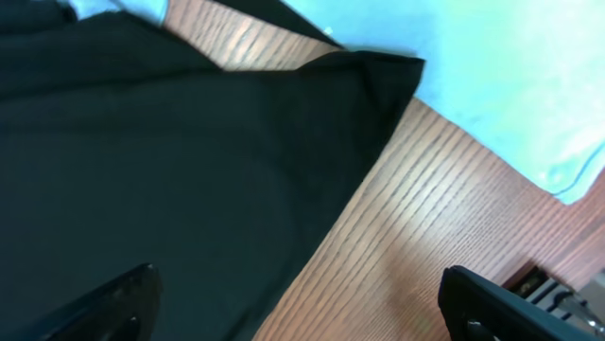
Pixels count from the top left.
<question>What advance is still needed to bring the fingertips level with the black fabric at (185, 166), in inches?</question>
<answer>7.3 in ahead.</answer>
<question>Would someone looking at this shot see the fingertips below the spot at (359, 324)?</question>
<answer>No.</answer>
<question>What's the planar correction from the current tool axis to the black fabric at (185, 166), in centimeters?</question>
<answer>You'd move 10.6 cm to the left and 4.3 cm down.</answer>
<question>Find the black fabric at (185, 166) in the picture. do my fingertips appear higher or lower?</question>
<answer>In the picture, the fingertips appear lower than the black fabric at (185, 166).</answer>
